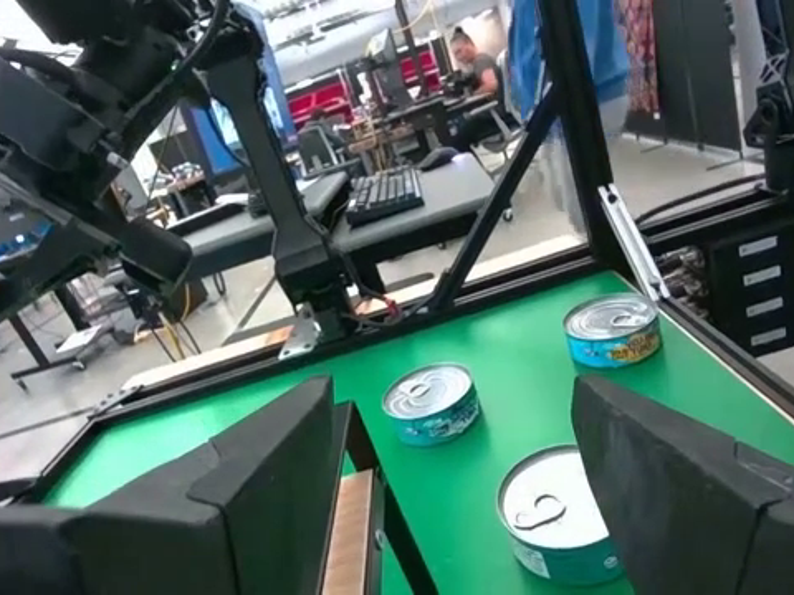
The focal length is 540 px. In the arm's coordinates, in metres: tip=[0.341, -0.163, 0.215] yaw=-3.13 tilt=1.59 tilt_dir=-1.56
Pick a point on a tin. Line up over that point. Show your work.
Tin: at (612, 324)
Going straight down, the gripper lands: below the image
Gap right in the image ≈ 0.132 m
Gap up in the image ≈ 0.349 m
Image right, in the arm's axes = (cos(yaw), sin(yaw)) = (cos(-3.13), sin(-3.13)) = (-1.000, -0.012)
Image up, in the arm's axes = (-sin(yaw), cos(yaw)) = (0.012, -1.000)
Move = gap right · image right + gap up · image up = 0.132 · (-1.000, -0.012) + 0.349 · (0.012, -1.000) = (-0.128, -0.351) m
Goal = tip + move = (0.341, -0.163) + (-0.128, -0.351) = (0.213, -0.514) m
Distance to move = √((-0.128)² + (-0.351)²) = 0.374 m
Already lined up (within 0.02 m)? 0.374 ≥ 0.02, so no
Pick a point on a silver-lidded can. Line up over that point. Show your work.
Silver-lidded can: at (429, 402)
Going straight down, the gripper lands: below the image
Gap right in the image ≈ -0.043 m
Gap up in the image ≈ 0.316 m
Image right, in the arm's axes = (cos(yaw), sin(yaw)) = (cos(-3.13), sin(-3.13)) = (-1.000, -0.012)
Image up, in the arm's axes = (-sin(yaw), cos(yaw)) = (0.012, -1.000)
Move = gap right · image right + gap up · image up = -0.043 · (-1.000, -0.012) + 0.316 · (0.012, -1.000) = (0.047, -0.315) m
Goal = tip + move = (0.341, -0.163) + (0.047, -0.315) = (0.388, -0.478) m
Distance to move = √(0.047² + (-0.315)²) = 0.318 m
Already lined up (within 0.02 m)? 0.318 ≥ 0.02, so no
